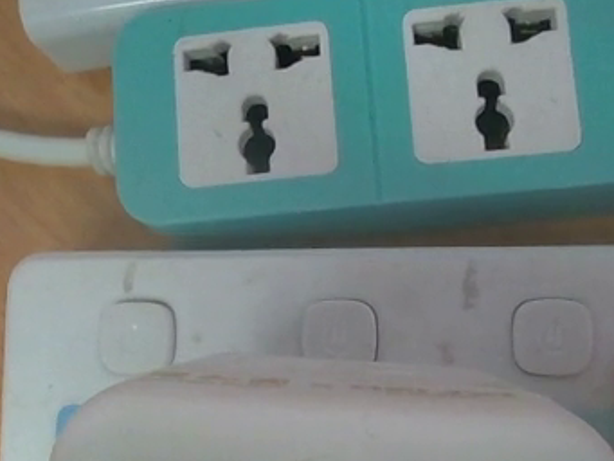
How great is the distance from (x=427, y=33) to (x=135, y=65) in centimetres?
6.3

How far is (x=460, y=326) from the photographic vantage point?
0.138 meters

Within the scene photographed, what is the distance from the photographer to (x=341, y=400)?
0.067 meters

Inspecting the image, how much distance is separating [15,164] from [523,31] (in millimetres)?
130

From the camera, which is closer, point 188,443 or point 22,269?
point 188,443

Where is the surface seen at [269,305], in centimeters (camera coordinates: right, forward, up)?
(-0.8, 14.4, -1.5)

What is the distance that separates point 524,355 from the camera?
0.444 feet

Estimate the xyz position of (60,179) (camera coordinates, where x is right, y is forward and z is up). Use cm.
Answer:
(-6.4, 18.7, 1.3)

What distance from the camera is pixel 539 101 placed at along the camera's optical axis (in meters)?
0.145

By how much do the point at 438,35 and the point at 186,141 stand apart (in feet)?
0.192

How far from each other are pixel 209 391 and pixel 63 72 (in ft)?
0.485

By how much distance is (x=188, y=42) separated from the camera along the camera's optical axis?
0.157 meters

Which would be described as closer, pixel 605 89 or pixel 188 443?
pixel 188 443

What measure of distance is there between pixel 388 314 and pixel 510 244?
0.044 metres

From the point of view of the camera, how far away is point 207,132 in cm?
15.2

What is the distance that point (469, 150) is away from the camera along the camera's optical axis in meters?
0.145

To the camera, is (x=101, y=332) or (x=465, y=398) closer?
(x=465, y=398)

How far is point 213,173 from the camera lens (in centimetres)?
15.0

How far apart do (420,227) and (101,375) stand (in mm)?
76

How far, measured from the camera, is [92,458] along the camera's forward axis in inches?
2.58

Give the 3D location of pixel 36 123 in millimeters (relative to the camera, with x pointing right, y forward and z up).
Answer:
(-71, 191, 28)
